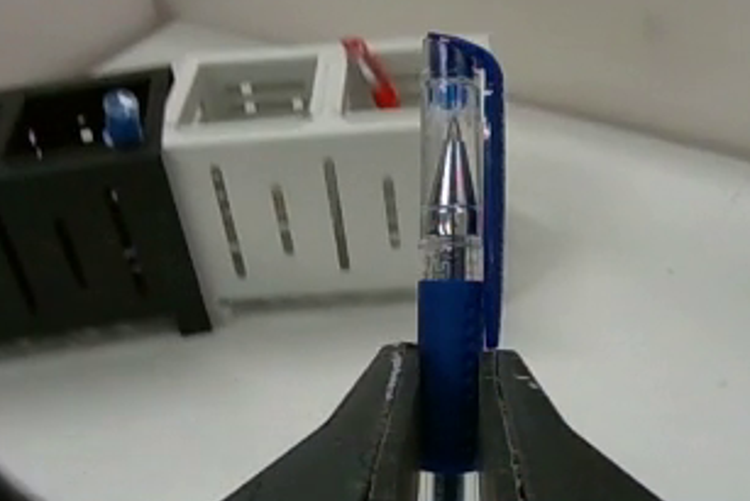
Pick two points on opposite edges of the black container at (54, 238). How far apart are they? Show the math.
Actual span ~ 14.4 cm
Edge pixels: (6, 92), (41, 336)
Span in pixels = sqrt((41 - 6)**2 + (336 - 92)**2) = 246 px
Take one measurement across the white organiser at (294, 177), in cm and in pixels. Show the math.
Actual span ~ 15.0 cm
Edge pixels: (289, 48), (308, 297)
Span in pixels = sqrt((308 - 289)**2 + (297 - 48)**2) = 250 px
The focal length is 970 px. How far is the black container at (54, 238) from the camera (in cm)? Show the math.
Depth = focal length * actual span / span in pixels = 970 * 14.4 / 246 = 56.8 cm
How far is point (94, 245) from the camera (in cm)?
53.1
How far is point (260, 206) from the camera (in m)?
0.537
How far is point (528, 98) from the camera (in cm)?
76.5
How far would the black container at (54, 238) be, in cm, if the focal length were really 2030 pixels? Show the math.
Depth = focal length * actual span / span in pixels = 2030 * 14.4 / 246 = 118.8 cm
